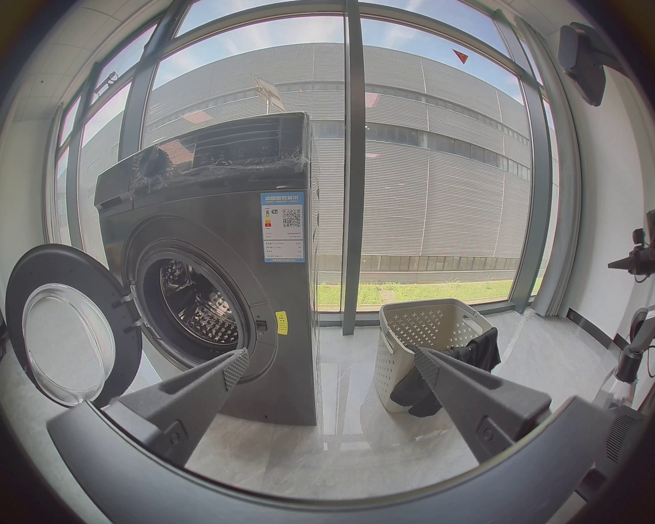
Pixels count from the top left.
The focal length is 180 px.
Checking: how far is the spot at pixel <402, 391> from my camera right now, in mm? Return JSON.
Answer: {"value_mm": 395}
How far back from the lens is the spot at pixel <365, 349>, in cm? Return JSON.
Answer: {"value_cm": 87.5}
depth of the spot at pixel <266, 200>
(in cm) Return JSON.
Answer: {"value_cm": 25.8}
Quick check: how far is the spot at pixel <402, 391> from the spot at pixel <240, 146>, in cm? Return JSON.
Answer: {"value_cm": 64.8}
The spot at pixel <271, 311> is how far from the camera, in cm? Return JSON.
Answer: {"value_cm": 32.6}
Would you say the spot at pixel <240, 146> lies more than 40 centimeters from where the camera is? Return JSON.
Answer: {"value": false}
